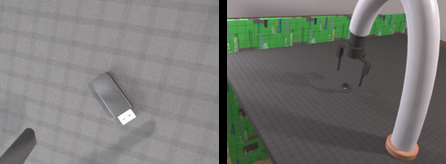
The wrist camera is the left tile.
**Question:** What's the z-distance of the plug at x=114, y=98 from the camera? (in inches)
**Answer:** Roughly 5.4 inches from the viewpoint.

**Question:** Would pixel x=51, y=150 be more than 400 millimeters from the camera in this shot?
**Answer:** no

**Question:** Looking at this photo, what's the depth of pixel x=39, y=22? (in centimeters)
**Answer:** I'd estimate 15.9 centimeters.

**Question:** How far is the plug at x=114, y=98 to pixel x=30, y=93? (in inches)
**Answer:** ~3.8 inches

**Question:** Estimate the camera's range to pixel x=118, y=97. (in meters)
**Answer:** 0.137 meters from the camera.

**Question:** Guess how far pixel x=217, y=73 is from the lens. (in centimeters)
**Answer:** Approximately 12.7 centimeters.

